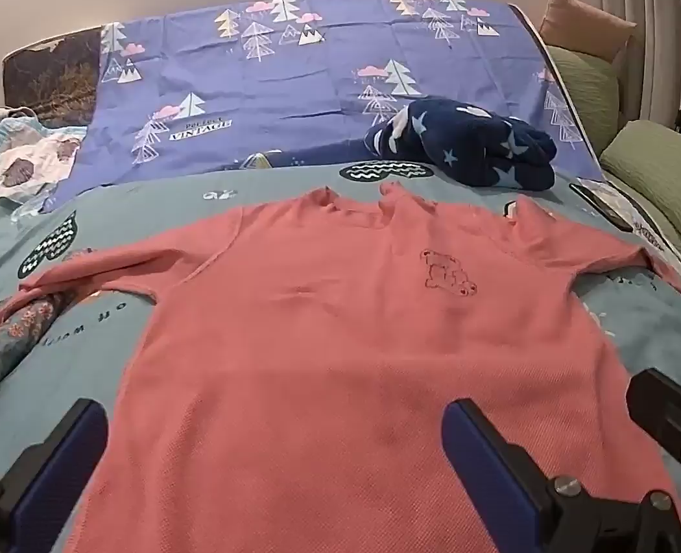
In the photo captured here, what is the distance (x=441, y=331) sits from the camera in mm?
280

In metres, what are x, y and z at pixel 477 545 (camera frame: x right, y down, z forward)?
(0.072, 0.126, 0.152)

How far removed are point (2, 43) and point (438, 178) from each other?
1.838m

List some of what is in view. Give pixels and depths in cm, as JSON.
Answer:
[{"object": "navy starred blanket", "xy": [465, 148], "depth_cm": 53.4}]

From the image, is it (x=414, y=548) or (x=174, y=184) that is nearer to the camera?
(x=414, y=548)

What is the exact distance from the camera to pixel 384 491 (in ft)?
0.590

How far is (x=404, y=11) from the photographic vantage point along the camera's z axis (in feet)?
3.676

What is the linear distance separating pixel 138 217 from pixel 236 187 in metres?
0.150

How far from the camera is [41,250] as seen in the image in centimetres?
57.5

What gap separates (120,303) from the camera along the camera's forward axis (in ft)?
1.081

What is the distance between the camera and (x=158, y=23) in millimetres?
1058

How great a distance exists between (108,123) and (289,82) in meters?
0.554

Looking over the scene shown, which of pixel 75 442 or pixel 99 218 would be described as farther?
pixel 99 218

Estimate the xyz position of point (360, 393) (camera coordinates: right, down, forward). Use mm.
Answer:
(13, 68, 227)

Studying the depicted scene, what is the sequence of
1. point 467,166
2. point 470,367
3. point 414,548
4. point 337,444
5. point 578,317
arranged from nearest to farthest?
point 414,548 → point 337,444 → point 470,367 → point 578,317 → point 467,166

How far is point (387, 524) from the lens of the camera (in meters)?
0.165

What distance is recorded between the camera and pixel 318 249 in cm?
38.6

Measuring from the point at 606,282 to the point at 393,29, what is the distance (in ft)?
3.536
